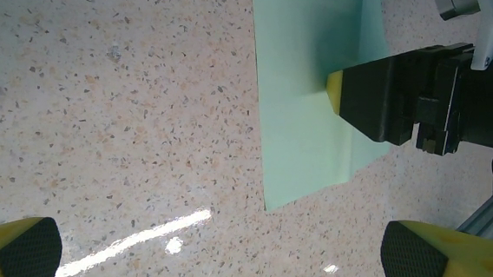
end effector lateral offset to the paper at 318,21: 7.9 cm to the right.
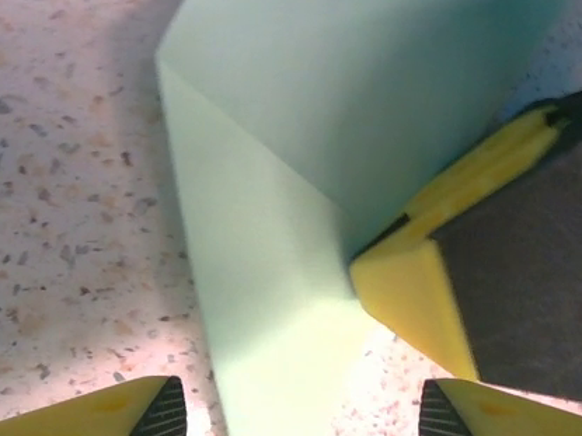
end effector lateral offset to the pale green paper at 348,42: 1.2 cm to the right.
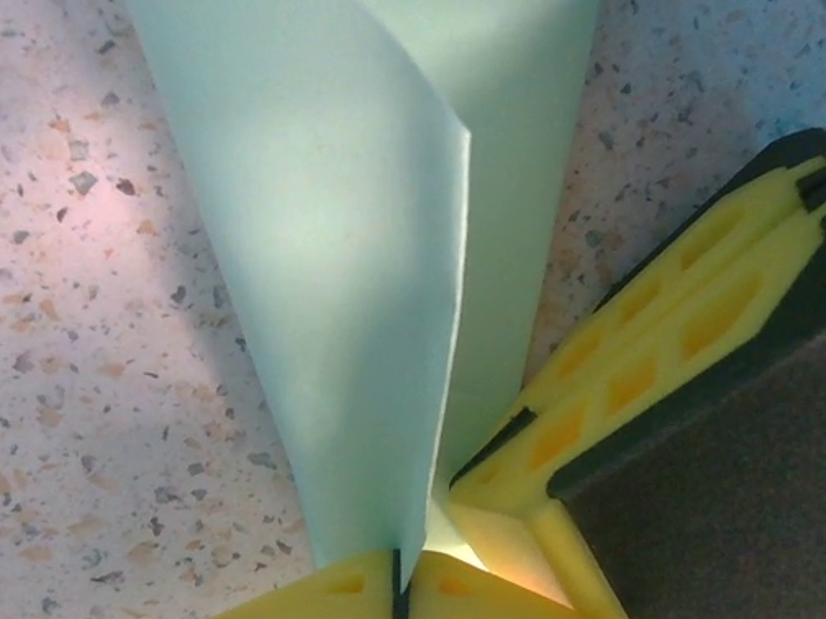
end effector lateral offset to the green paper sheet at 372,110: 0.5 cm to the left.
